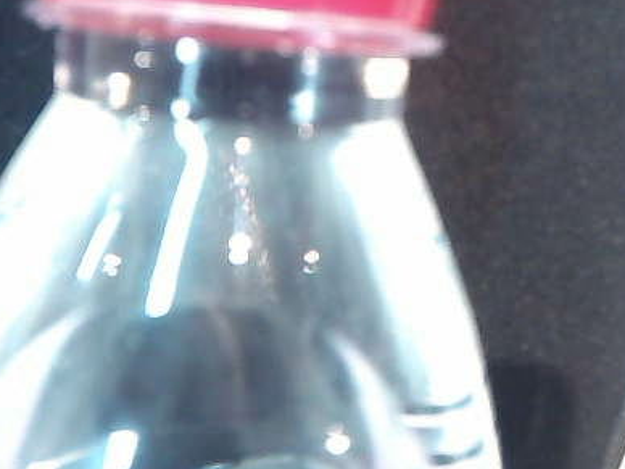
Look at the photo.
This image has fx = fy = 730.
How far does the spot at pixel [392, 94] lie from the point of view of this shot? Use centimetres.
approximately 10.1 centimetres
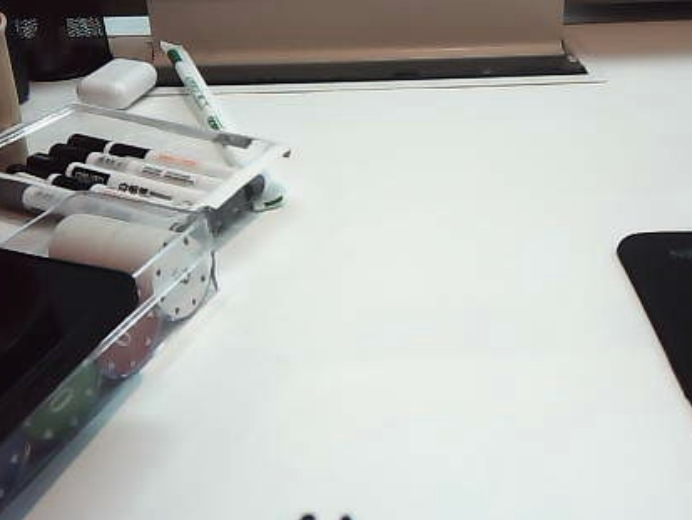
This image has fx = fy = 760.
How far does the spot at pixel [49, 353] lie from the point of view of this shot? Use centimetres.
approximately 26.6 centimetres
